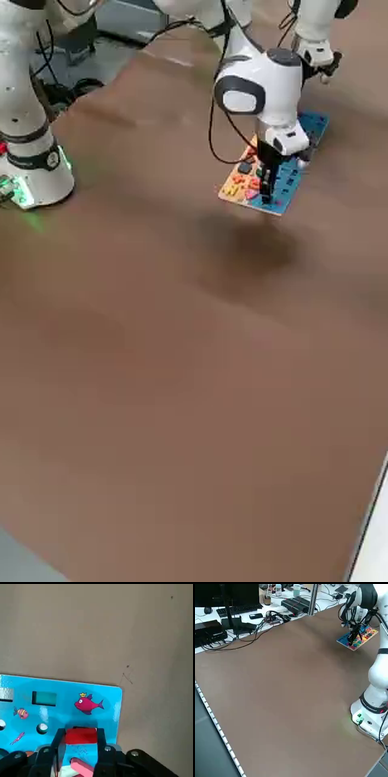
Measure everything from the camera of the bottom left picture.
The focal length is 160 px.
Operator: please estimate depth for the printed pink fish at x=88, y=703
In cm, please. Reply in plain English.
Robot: The camera sees the printed pink fish at x=88, y=703 at a depth of 17.6 cm.
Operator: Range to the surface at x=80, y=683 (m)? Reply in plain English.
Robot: The distance between the lens and the surface at x=80, y=683 is 0.173 m.
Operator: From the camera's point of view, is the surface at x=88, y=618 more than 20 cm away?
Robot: no
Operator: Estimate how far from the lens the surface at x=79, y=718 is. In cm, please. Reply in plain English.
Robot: Relative to the camera, the surface at x=79, y=718 sits at a depth of 17.7 cm.
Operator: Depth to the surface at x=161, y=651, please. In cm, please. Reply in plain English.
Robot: The depth of the surface at x=161, y=651 is 17.7 cm.
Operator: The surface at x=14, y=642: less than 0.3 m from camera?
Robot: yes
